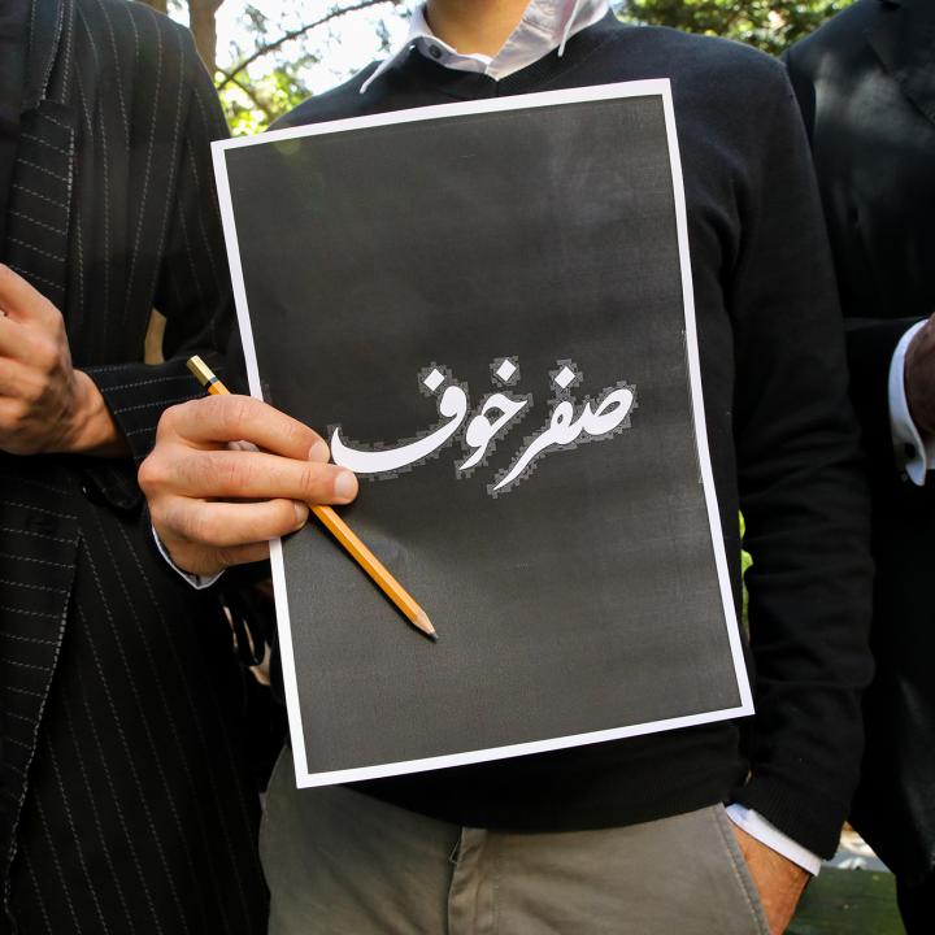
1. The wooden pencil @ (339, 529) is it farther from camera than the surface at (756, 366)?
No.
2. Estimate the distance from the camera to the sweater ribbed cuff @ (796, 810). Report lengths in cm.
91.1
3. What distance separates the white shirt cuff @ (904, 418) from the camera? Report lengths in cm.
98.6
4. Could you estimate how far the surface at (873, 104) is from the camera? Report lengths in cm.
107.1
